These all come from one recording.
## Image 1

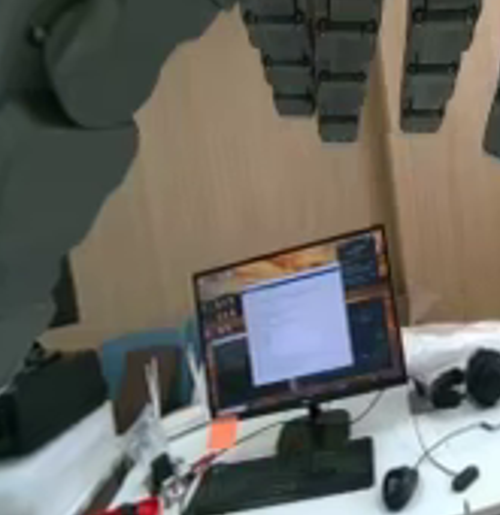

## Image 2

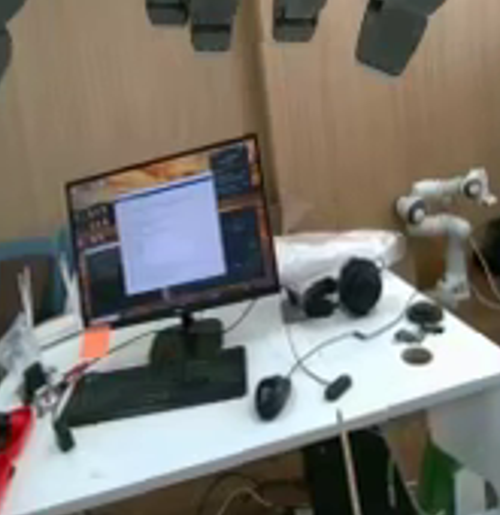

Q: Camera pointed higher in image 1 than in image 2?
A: yes
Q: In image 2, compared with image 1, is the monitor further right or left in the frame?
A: left
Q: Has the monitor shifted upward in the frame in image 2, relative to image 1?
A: yes
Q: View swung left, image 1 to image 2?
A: no
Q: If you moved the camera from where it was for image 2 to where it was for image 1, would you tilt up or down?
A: up
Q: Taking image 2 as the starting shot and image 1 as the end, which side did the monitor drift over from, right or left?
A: left
